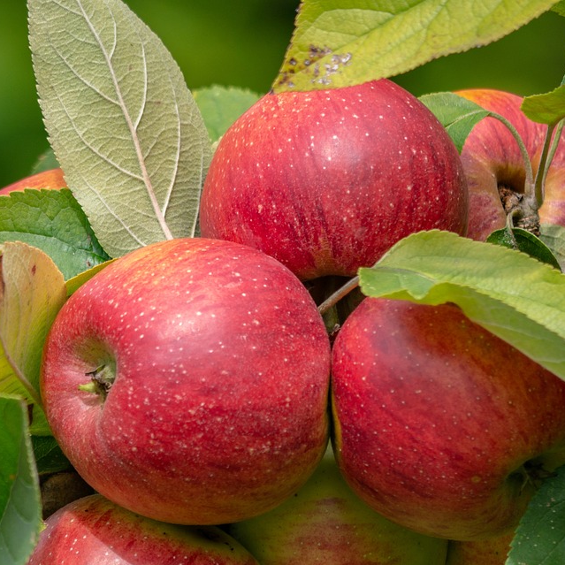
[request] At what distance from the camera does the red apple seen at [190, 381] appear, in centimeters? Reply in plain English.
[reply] From the lens, the red apple seen at [190, 381] is about 41.1 cm away.
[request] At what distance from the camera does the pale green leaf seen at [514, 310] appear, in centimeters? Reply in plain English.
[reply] From the lens, the pale green leaf seen at [514, 310] is about 37.7 cm away.
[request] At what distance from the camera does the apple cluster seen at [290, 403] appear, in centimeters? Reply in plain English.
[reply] From the lens, the apple cluster seen at [290, 403] is about 41.8 cm away.
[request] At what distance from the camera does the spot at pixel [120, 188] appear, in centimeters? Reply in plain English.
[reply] From the lens, the spot at pixel [120, 188] is about 48.6 cm away.
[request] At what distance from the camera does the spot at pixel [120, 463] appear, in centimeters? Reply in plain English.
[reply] From the lens, the spot at pixel [120, 463] is about 42.2 cm away.
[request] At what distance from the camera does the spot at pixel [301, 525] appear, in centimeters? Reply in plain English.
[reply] From the lens, the spot at pixel [301, 525] is about 46.6 cm away.
